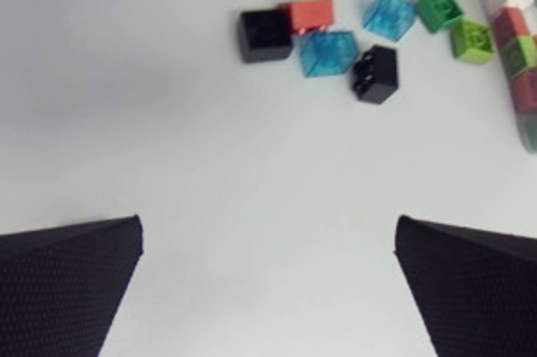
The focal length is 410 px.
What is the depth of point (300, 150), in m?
0.276
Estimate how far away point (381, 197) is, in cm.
27.7
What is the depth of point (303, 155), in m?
0.275
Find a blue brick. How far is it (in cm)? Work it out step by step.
Pixel: (328, 53)
Edge pixels: (300, 54), (357, 54)
Apparent size = 357 - 300 = 57 px
True size ≈ 4.0 cm
Distance = focal length × true size / apparent size = 410 × 4.0 / 57 = 28.8 cm
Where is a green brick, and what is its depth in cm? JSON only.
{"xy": [473, 44], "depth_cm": 32.3}
